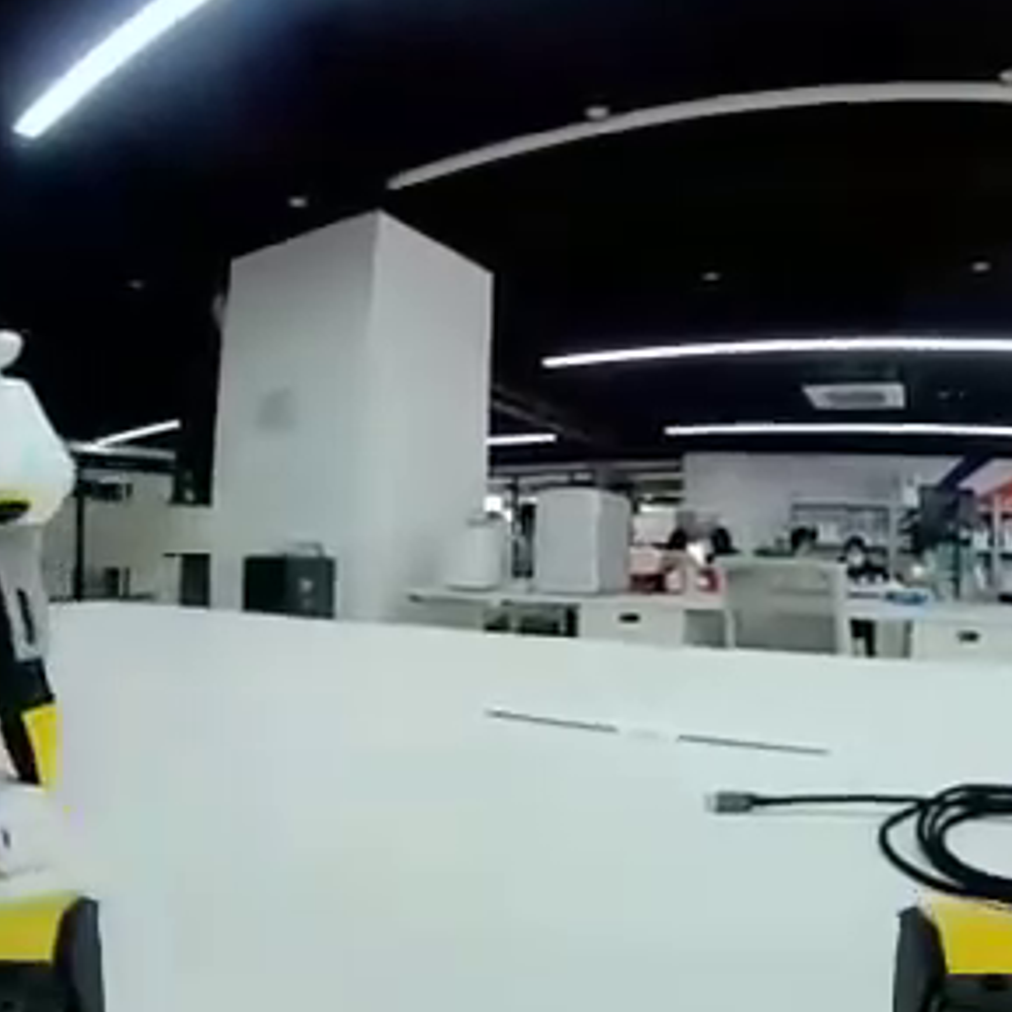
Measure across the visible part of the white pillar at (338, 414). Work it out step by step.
Physical size ≈ 149.4 cm
Edges: (217, 409), (486, 422)
Apparent size = sqrt((486 - 217)^2 + (422 - 409)^2) = 269 px
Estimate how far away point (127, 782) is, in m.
0.41
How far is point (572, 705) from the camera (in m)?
0.72
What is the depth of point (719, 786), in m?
0.44
